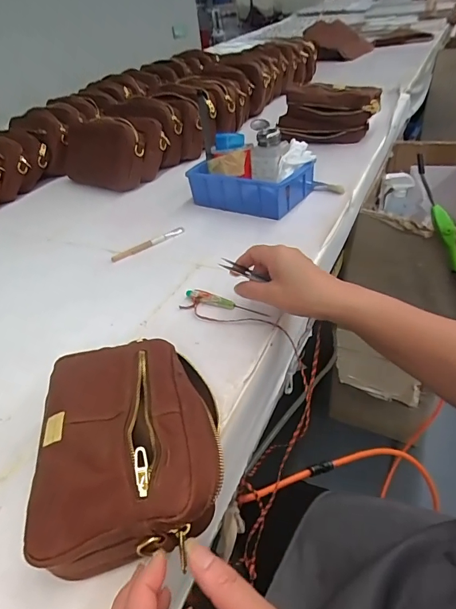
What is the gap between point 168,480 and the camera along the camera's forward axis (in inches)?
10.41

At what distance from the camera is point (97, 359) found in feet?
1.252

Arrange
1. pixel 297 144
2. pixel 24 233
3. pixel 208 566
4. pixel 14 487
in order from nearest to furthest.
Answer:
pixel 208 566 < pixel 14 487 < pixel 297 144 < pixel 24 233

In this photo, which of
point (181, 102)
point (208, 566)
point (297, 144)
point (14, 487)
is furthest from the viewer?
point (181, 102)

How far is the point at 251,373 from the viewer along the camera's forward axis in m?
0.413

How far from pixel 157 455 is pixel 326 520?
0.284 meters

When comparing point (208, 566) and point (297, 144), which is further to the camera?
point (297, 144)

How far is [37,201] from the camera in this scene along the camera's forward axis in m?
0.875

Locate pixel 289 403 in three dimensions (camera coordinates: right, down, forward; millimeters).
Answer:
(93, 150, 607)

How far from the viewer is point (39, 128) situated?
0.947 m

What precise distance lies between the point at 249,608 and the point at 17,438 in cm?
26.9

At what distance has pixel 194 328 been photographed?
477mm

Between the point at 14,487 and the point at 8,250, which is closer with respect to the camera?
the point at 14,487

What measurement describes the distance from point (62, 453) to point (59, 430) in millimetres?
24

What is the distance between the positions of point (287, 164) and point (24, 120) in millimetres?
709

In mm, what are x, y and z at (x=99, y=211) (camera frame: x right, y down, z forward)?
(-254, -184, 797)

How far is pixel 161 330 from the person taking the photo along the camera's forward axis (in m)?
0.491

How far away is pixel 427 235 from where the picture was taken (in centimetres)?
75.4

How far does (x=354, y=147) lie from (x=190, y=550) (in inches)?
37.66

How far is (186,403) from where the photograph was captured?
332mm

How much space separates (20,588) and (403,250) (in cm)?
77.7

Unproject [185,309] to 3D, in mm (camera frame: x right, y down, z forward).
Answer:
(-53, 6, 505)

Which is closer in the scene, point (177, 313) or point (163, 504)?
point (163, 504)
